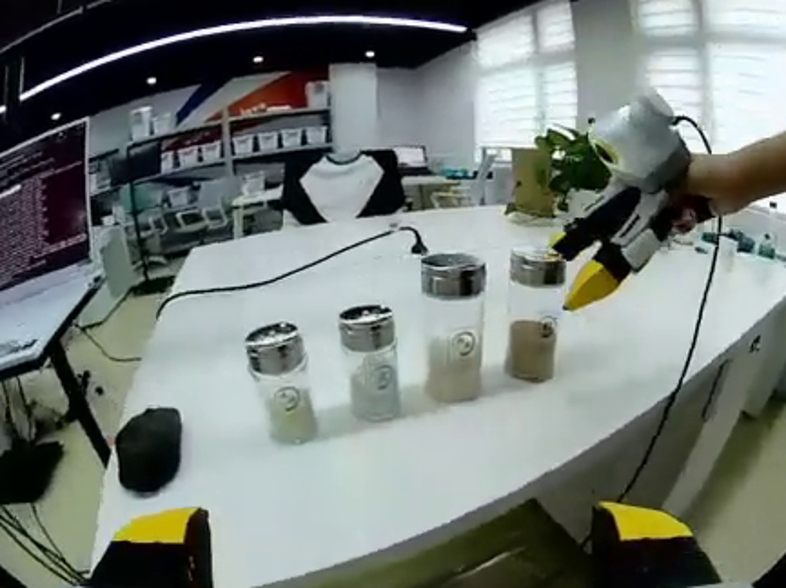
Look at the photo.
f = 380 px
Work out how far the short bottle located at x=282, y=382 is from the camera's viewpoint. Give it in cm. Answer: 27.5 centimeters.
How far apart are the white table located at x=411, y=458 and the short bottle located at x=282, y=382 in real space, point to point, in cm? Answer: 11.3 centimeters.
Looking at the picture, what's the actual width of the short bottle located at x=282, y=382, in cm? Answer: 3.8 centimeters.
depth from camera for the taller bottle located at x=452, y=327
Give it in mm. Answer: 313 millimeters.
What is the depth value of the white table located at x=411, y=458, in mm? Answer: 285 millimeters.
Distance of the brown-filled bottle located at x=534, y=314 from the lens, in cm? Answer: 33.9 centimeters.
